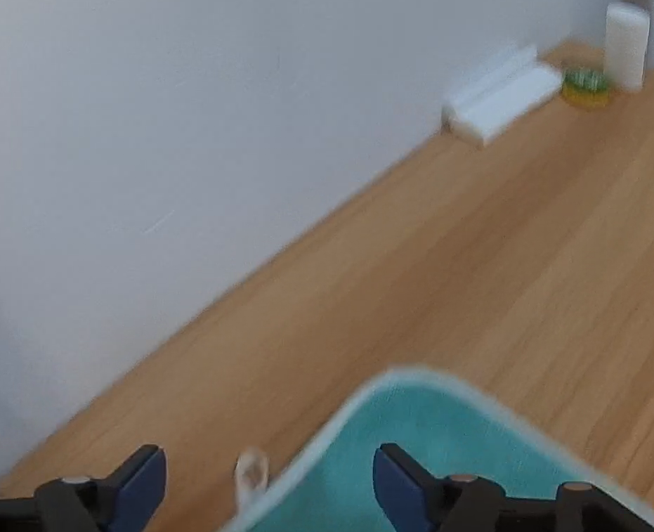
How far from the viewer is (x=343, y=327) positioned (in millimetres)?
270

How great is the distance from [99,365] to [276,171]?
14.4cm

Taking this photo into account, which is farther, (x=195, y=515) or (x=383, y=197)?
(x=383, y=197)

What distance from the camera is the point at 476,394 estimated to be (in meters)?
0.225

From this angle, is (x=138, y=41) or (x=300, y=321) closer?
(x=138, y=41)

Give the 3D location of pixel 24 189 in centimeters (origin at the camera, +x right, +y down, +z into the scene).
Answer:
(-12.8, -3.6, 19.7)

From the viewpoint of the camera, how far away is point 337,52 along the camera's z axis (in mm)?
273

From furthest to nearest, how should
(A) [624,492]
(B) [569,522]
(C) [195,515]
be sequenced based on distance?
1. (C) [195,515]
2. (A) [624,492]
3. (B) [569,522]

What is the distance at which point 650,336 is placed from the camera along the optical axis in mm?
225

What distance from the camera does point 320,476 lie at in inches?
8.32

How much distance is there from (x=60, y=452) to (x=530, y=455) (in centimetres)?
24.1

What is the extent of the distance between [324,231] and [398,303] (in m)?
0.072

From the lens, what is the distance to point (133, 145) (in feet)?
0.735

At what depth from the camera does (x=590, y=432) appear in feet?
0.662

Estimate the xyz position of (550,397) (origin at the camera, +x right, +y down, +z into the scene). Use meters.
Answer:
(0.102, 0.057, 0.218)

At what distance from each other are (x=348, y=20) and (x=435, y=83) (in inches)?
3.57

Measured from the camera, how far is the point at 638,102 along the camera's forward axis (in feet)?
1.140

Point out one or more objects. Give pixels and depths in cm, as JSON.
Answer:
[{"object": "teal towel", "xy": [524, 470], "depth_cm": 19.4}, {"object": "small pale tag", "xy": [252, 474], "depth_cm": 22.3}, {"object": "wooden table", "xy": [585, 266], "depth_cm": 26.1}]
